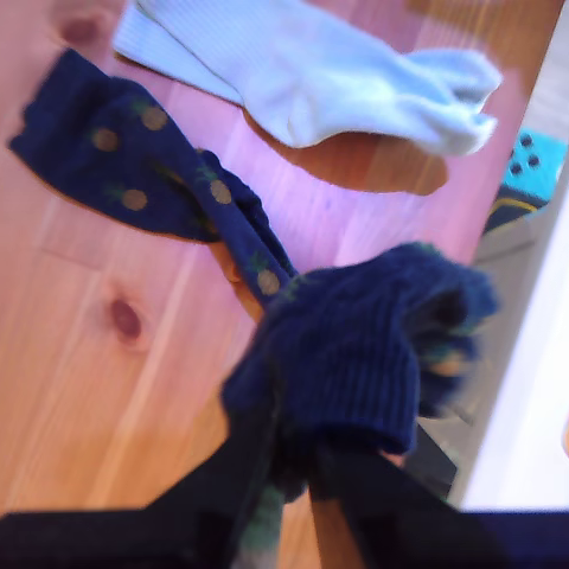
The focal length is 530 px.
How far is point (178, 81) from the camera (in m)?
0.350
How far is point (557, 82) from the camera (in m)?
0.371
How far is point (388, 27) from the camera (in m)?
0.359
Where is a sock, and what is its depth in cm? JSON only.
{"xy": [312, 77], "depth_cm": 30.8}
